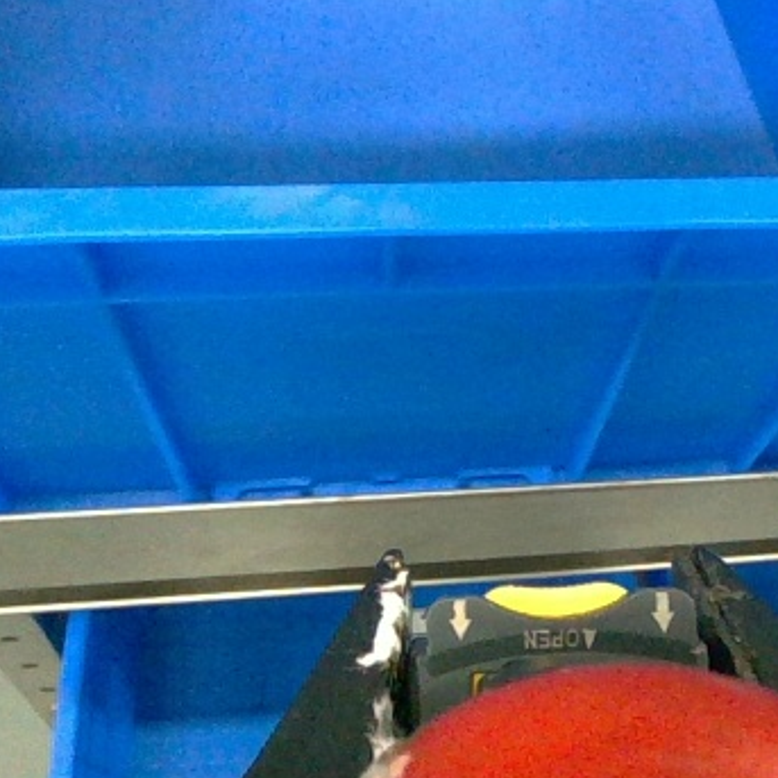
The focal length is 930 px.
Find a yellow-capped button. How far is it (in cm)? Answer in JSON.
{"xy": [574, 599], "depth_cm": 8.7}
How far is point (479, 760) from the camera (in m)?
0.063
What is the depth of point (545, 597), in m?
0.088
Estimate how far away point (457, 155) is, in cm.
44.7
